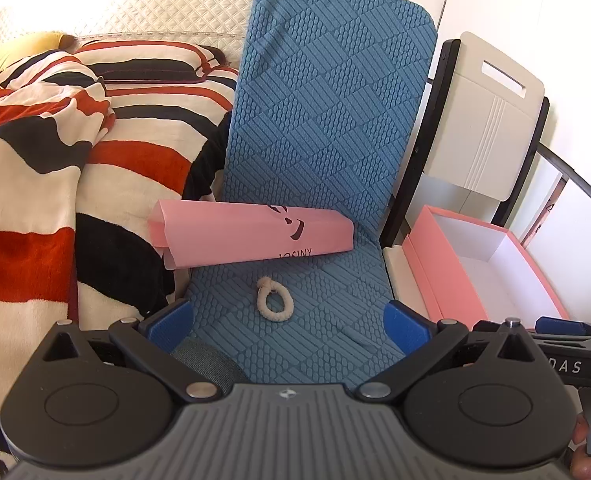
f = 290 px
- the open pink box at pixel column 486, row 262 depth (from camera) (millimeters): 752
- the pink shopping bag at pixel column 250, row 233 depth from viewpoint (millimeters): 457
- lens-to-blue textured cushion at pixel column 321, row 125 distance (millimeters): 587
